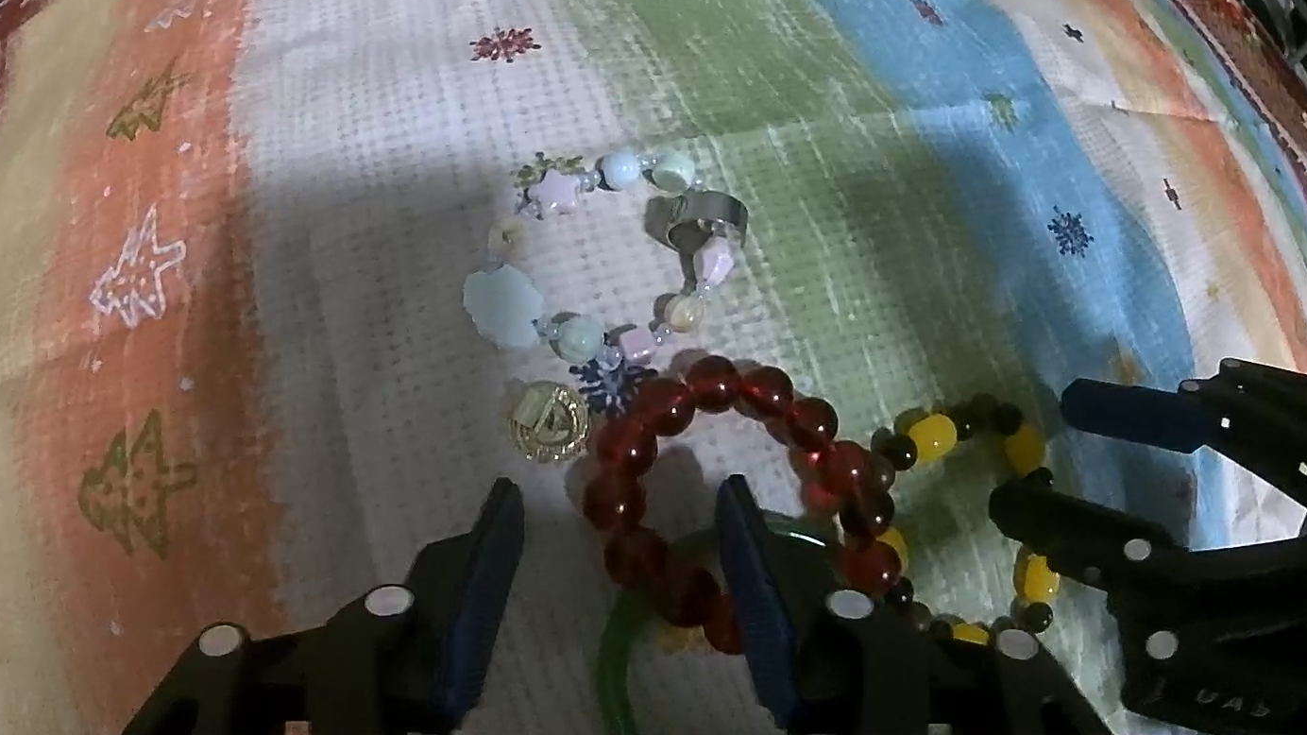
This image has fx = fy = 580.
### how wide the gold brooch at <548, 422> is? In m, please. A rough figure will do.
0.02 metres.

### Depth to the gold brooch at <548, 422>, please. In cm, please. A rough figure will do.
13 centimetres.

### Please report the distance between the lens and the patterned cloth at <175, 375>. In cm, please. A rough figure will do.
12 centimetres.

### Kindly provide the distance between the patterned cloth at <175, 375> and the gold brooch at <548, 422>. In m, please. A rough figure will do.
0.10 metres.

